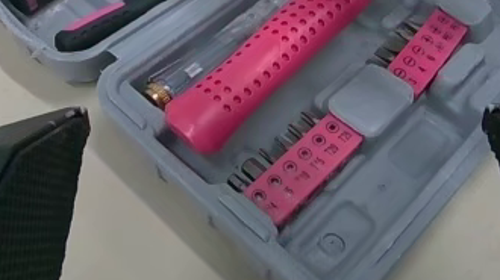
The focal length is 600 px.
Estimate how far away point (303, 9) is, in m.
0.223
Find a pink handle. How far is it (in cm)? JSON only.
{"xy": [205, 114], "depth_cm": 19.5}
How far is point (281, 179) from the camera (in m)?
0.197
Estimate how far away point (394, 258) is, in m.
0.177
